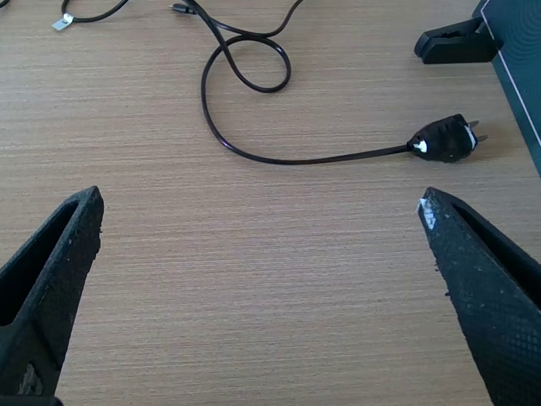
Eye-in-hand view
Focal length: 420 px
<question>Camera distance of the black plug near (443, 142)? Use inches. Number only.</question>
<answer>11.1</answer>
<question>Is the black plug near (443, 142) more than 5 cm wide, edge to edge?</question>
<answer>No</answer>
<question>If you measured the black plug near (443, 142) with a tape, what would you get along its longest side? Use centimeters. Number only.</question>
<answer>4.5</answer>
